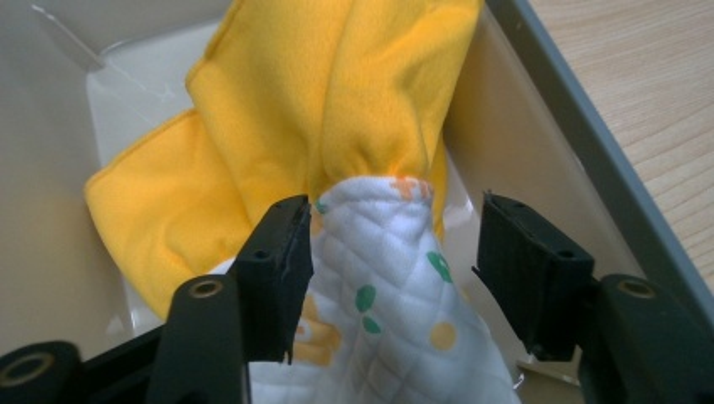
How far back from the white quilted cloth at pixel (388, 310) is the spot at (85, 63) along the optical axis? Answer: 104 millimetres
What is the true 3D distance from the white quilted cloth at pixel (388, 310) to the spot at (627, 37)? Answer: 243 millimetres
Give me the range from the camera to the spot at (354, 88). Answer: 94 millimetres
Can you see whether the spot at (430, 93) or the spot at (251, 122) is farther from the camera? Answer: The spot at (251, 122)
